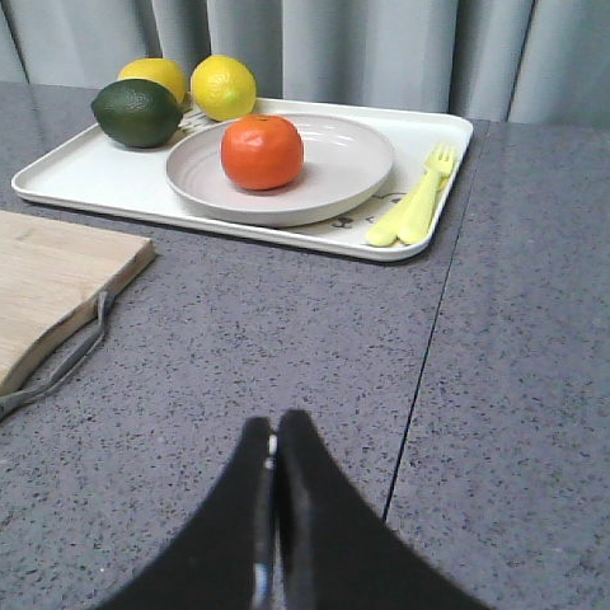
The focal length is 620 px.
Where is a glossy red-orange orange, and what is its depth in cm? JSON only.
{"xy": [261, 145], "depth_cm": 50.6}
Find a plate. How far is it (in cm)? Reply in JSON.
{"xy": [348, 158], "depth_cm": 58.7}
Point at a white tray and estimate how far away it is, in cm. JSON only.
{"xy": [92, 174], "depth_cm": 60.4}
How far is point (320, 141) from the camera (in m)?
0.627
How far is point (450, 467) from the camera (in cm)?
29.9
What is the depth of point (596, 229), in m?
0.456
